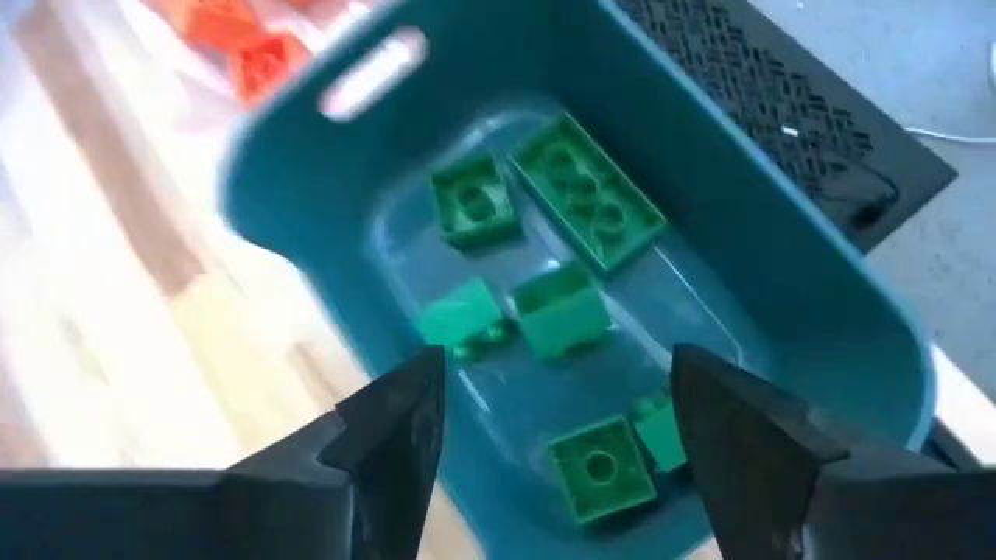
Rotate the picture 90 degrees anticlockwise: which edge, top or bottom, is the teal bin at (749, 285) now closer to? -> top
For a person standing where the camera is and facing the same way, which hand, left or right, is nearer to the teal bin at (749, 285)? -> right
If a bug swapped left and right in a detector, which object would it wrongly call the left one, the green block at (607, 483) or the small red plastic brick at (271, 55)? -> the green block
